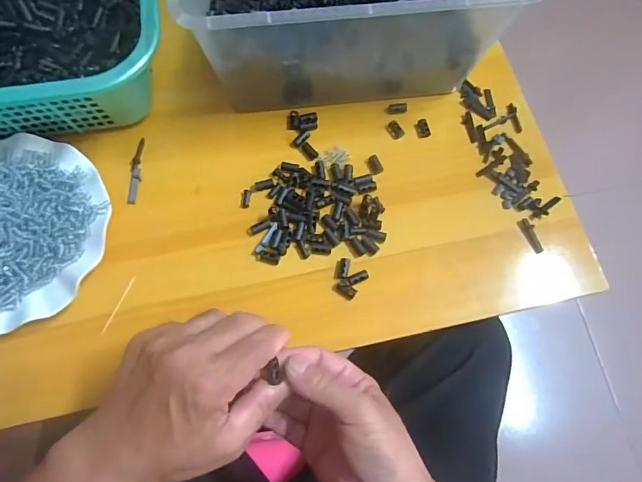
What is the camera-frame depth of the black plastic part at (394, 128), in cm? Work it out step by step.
Edges: (388, 122), (401, 138)
Real size across the line of sight ≈ 2.1 cm
Size in the image = √((401 - 388)² + (138 - 122)²) = 21 px
Focal length ≈ 450 px
Depth = focal length × real size / size in the image = 450 × 2.1 / 21 = 45.0 cm
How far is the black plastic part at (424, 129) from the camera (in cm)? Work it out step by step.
Edges: (419, 119), (425, 138)
Real size across the line of sight ≈ 2.1 cm
Size in the image = √((425 - 419)² + (138 - 119)²) = 20 px
Depth = focal length × real size / size in the image = 450 × 2.1 / 20 = 47.2 cm
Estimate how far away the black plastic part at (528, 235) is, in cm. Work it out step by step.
Edges: (521, 219), (542, 252)
Real size across the line of sight ≈ 3.7 cm
Size in the image = √((542 - 521)² + (252 - 219)²) = 39 px
Depth = focal length × real size / size in the image = 450 × 3.7 / 39 = 42.7 cm
